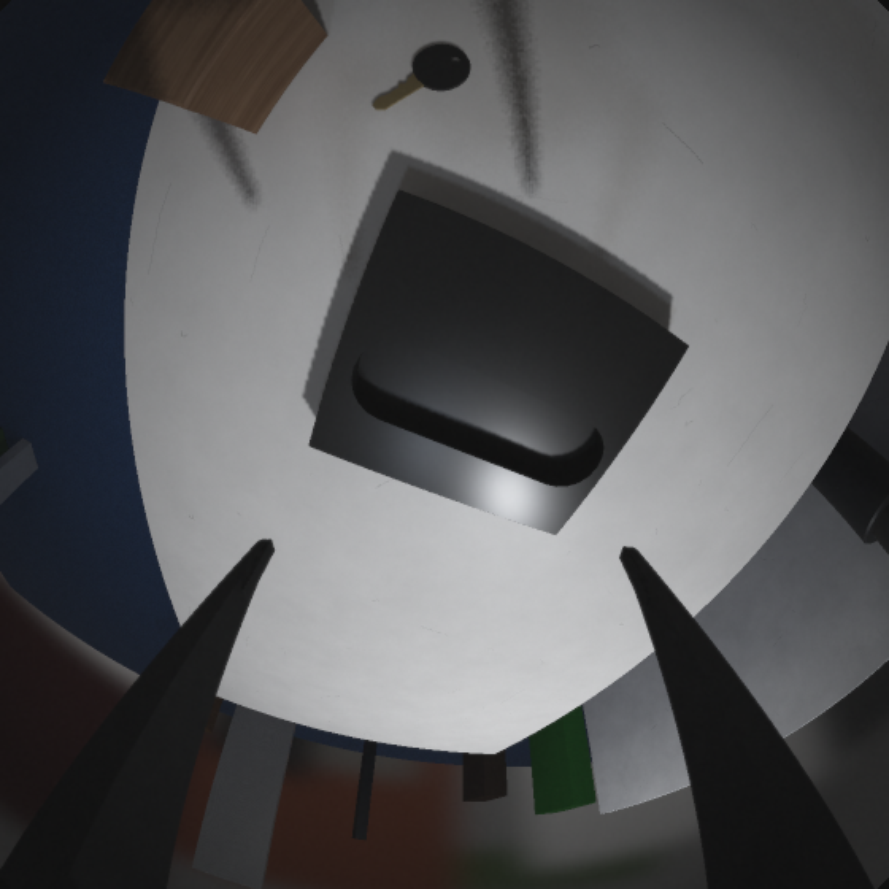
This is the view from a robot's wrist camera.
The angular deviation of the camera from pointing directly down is 31°.
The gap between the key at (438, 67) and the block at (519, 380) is 0.042 metres.
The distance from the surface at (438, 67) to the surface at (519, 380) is 0.145 metres.
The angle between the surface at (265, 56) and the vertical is 0°.
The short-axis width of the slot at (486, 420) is 0.039 metres.
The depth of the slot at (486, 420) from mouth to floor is 0.013 metres.
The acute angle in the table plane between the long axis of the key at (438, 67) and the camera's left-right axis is 52°.
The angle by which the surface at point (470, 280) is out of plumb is 90°.
